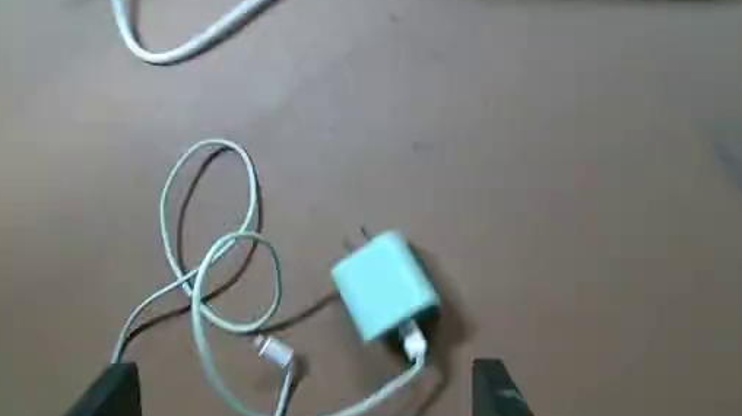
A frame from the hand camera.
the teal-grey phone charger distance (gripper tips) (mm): 133
